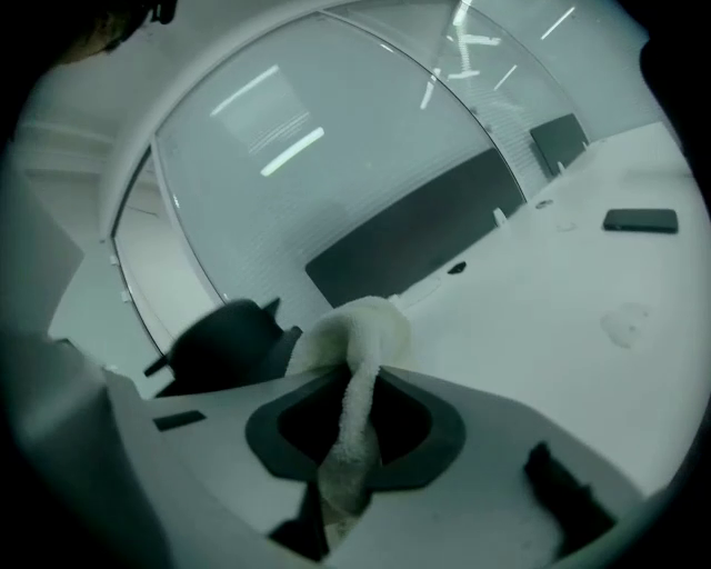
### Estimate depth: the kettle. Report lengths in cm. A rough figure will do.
Not visible

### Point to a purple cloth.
Not in frame

